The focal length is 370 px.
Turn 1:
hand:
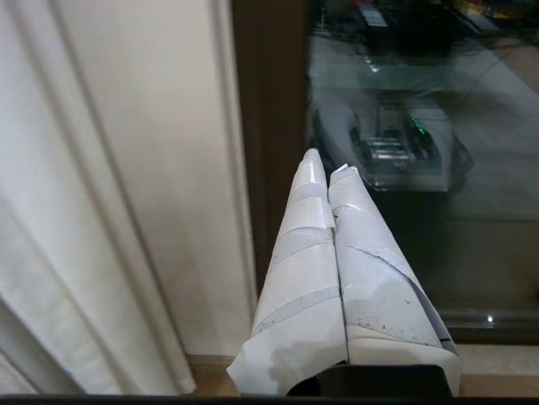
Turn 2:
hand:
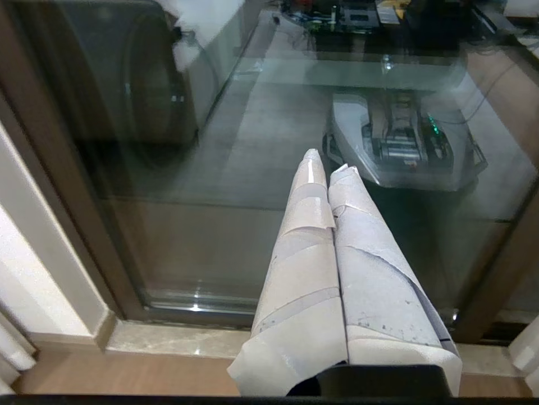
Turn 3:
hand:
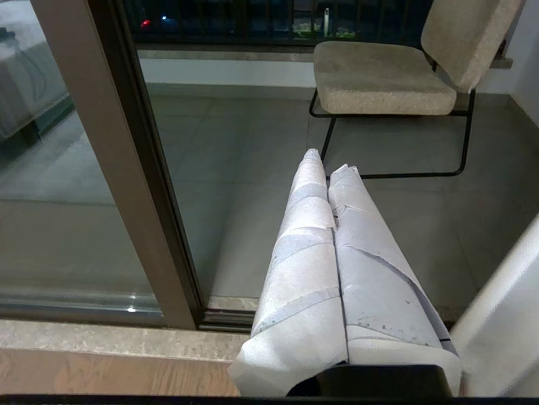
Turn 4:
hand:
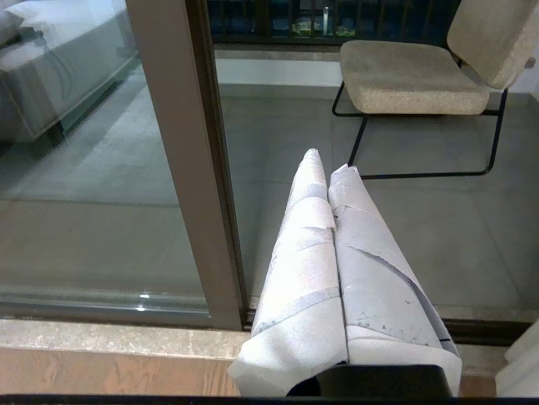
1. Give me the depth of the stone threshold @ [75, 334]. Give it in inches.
about 41.9 inches
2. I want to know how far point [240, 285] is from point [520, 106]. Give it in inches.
about 75.0 inches
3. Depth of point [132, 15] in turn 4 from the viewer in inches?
about 21.0 inches
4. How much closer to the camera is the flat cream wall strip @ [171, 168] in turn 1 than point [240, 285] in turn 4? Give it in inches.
15.0 inches
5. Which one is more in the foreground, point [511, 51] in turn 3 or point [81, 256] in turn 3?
point [81, 256] in turn 3
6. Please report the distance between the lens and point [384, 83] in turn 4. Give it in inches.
about 56.2 inches
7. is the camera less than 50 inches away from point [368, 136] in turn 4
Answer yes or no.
no
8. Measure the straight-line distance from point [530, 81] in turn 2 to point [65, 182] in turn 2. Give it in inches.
about 32.9 inches
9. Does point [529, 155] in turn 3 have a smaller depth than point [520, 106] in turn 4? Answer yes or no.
yes
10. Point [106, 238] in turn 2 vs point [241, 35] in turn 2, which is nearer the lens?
point [241, 35] in turn 2
